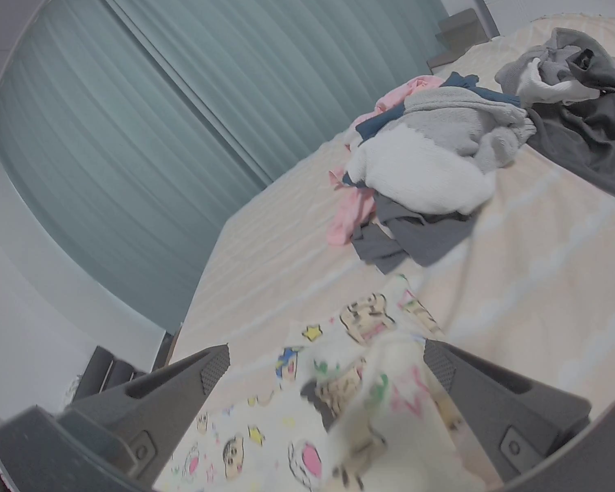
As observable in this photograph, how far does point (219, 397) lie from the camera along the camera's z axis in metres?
0.25

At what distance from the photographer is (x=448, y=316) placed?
0.14 m

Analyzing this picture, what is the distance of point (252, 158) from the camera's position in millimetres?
1133

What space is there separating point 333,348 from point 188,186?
52.05 inches

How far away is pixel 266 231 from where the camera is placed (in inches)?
22.34

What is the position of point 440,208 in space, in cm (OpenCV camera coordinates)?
(13.1, -3.6, 18.3)

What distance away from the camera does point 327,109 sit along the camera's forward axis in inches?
41.99

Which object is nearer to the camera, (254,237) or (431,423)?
(431,423)

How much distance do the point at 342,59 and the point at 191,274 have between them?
175.8 cm

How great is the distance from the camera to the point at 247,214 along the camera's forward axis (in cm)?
87.0

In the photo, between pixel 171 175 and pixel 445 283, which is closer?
pixel 445 283

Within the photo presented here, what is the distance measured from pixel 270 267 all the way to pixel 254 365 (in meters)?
0.19

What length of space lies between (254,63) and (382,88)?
2.485 feet

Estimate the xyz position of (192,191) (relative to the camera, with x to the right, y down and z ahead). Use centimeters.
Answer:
(-71.3, -33.2, 119.5)

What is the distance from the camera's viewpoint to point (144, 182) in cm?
110.4

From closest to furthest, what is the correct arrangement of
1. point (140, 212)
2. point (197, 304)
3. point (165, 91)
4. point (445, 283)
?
point (445, 283) → point (197, 304) → point (165, 91) → point (140, 212)

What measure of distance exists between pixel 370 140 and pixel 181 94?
1.24 metres

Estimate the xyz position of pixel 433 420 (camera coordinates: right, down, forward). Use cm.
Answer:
(6.8, 9.7, 8.4)

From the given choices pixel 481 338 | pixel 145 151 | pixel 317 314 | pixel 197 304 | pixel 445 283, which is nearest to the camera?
pixel 481 338

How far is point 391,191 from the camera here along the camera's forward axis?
0.658 feet

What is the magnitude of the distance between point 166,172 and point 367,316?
138.5 cm

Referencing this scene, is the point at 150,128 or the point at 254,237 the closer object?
the point at 254,237

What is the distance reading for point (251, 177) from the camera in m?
1.21
